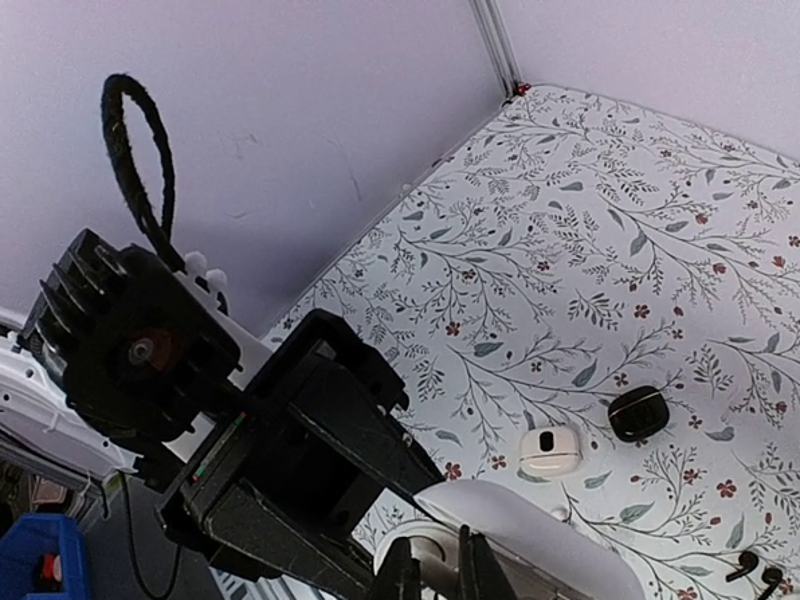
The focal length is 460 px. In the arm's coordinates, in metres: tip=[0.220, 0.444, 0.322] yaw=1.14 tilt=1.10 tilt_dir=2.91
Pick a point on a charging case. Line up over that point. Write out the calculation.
Charging case: pixel (568, 580)
Going straight down, the gripper lands at: (437, 553)
Gap right in the image ~ 0.028 m
Gap up in the image ~ -0.008 m
Image right, in the arm's axes = (cos(yaw), sin(yaw)) = (cos(1.14), sin(1.14)) = (0.418, 0.909)
Image up, in the arm's axes = (-sin(yaw), cos(yaw)) = (-0.909, 0.418)
Move = gap right * image right + gap up * image up = 0.028 * (0.418, 0.909) + (-0.008) * (-0.909, 0.418) = (0.019, 0.022) m
Goal = tip + move = (0.220, 0.444) + (0.019, 0.022) = (0.239, 0.466) m
Distance to move = sqrt(0.019**2 + 0.022**2) = 0.029 m
Lined up before moving (within 0.02 m)? 0.029 >= 0.02, so no
